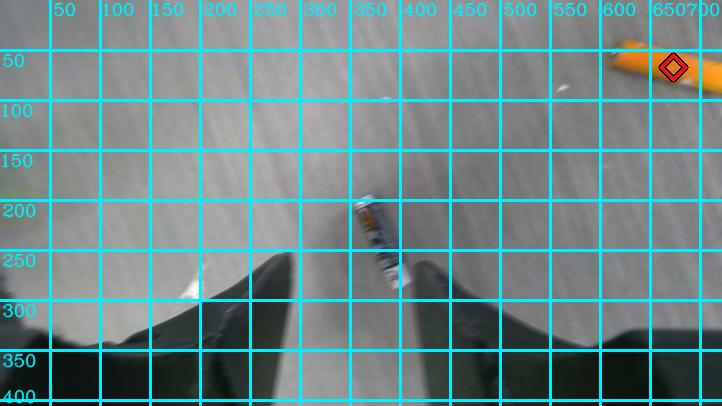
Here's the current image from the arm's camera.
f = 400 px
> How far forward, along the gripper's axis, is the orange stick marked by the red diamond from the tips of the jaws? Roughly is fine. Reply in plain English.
The fingertips would draw level with the orange stick marked by the red diamond after a forward move of 0.06 m.
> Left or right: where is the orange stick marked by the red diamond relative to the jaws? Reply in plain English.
Measured against the claw, the orange stick marked by the red diamond lies right.
